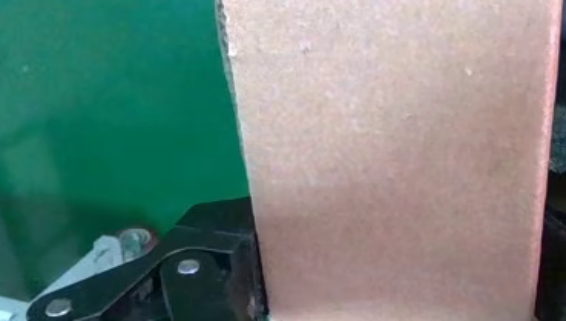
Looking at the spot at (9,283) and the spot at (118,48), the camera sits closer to the spot at (118,48).
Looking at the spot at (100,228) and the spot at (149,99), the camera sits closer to the spot at (149,99).
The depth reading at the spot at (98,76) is six feet.
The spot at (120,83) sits six feet from the camera.
